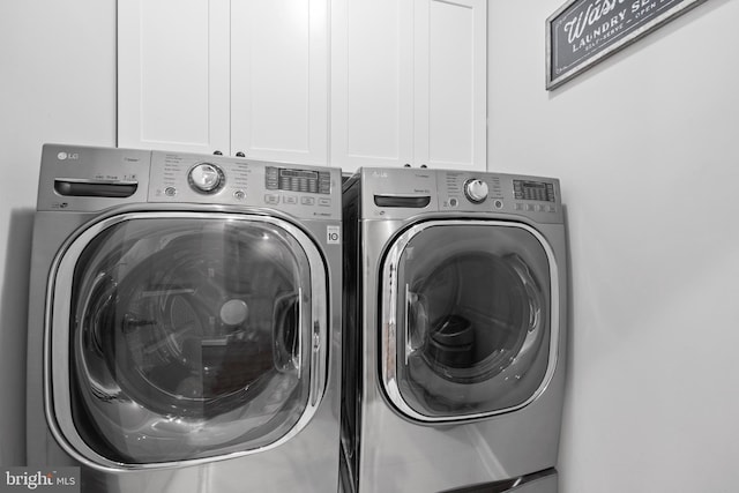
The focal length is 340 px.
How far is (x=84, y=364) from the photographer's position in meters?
0.77

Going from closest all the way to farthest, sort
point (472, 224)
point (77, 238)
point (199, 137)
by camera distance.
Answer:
point (77, 238) → point (472, 224) → point (199, 137)

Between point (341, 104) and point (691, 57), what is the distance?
1036 mm

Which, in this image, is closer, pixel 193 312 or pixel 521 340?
pixel 193 312

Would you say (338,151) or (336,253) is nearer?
(336,253)

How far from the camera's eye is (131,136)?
1.14 meters

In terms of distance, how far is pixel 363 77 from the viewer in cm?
137

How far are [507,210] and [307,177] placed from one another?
2.01 feet

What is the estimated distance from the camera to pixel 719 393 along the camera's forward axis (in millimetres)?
742

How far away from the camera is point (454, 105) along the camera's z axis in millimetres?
1491

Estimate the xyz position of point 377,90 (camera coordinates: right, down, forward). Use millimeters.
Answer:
(31, -637, 1384)

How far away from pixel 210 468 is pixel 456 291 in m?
0.79

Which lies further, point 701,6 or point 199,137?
point 199,137

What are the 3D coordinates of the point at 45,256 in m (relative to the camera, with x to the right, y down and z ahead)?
(-0.72, 0.02, 0.75)

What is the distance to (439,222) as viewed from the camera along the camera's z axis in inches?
38.5

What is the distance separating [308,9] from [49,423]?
58.6 inches

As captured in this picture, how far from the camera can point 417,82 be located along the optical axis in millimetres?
1434

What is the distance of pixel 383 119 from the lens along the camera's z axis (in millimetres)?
1396

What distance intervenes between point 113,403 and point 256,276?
1.40 feet

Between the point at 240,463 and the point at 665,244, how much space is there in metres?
1.21

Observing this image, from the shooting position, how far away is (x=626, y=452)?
0.95 m

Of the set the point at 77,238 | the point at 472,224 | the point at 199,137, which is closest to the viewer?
the point at 77,238

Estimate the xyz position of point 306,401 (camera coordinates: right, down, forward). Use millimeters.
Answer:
(-166, 408, 893)
